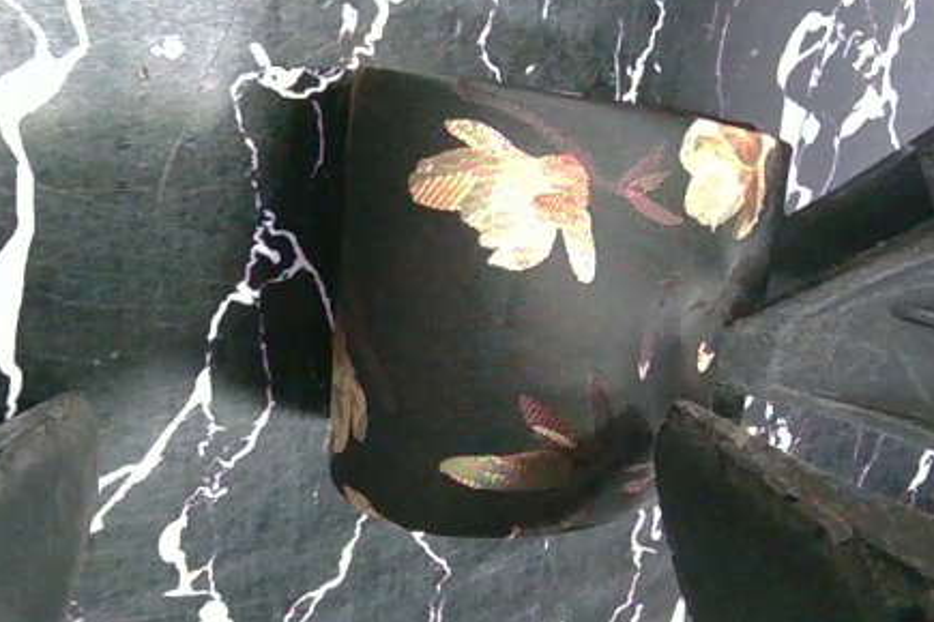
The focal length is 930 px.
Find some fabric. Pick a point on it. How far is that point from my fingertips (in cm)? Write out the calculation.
Where the fingertips would meet: pixel (373, 417), depth ≈ 14.9 cm
Fabric: pixel (561, 221), depth ≈ 13.7 cm
Ahead = object depth - fingertip depth = 13.7 - 14.9 = -1.2 cm
Right of the fingertips ≈ 2.8 cm
Down from the fingertips ≈ -3.0 cm
Distance = √(ahead² + right² + down²) = √((-1.2)² + 2.8² + (-3.0)²) = 4.3 cm
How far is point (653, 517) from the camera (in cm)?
27.0
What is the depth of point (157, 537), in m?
0.18
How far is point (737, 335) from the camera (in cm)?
16.7
